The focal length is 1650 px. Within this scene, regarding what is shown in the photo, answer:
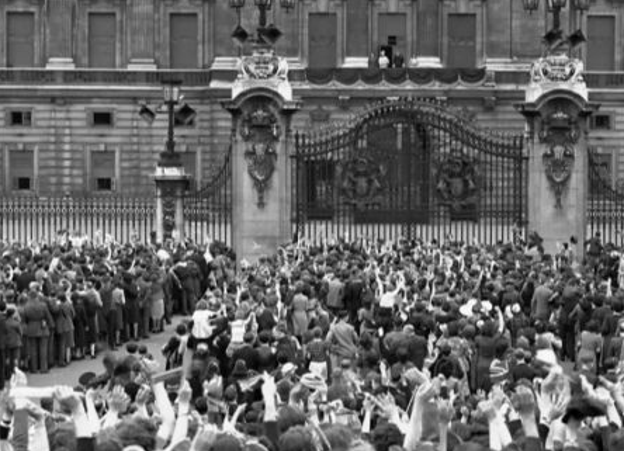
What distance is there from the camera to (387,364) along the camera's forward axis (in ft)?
58.4

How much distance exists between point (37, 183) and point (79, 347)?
35296mm

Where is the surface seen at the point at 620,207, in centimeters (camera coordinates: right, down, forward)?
(803, -47, 4271)

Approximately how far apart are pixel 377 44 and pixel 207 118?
7.02 m

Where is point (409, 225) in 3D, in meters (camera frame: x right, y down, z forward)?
(2.35, 0.00, 39.65)

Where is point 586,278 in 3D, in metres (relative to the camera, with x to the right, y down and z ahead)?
(4.65, 0.91, 27.83)

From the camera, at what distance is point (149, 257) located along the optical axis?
3352 centimetres

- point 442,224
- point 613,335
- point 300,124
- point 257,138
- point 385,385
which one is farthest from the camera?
point 300,124

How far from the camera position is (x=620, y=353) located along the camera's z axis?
1891 cm

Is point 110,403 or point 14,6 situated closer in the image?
point 110,403

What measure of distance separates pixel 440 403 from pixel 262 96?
26.3m

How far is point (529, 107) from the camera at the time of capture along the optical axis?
3802cm

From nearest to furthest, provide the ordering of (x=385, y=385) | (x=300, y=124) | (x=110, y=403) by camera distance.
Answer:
1. (x=110, y=403)
2. (x=385, y=385)
3. (x=300, y=124)

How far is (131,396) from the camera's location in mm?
14424

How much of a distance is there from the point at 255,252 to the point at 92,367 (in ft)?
34.2

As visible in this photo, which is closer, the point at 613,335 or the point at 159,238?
the point at 613,335

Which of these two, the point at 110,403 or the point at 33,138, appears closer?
the point at 110,403

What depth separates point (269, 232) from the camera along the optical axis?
3785 cm

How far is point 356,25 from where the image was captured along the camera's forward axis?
204 ft

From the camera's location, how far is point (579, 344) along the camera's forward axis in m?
21.8

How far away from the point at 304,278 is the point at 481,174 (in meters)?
25.4

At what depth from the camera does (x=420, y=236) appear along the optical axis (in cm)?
4156

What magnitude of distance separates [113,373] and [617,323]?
8263 millimetres
